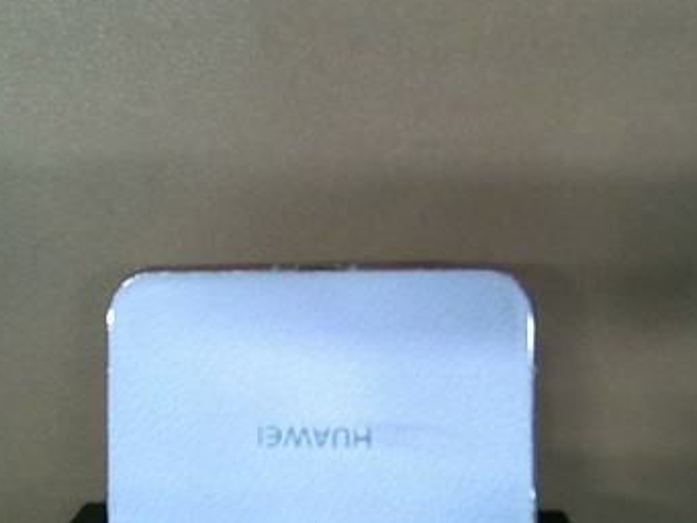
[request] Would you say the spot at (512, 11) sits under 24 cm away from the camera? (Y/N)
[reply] Y
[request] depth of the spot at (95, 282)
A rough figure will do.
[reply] 16 cm.
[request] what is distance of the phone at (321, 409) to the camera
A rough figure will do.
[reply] The camera is 14 cm from the phone at (321, 409).
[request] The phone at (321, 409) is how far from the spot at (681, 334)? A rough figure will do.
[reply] I'd say 7 cm.
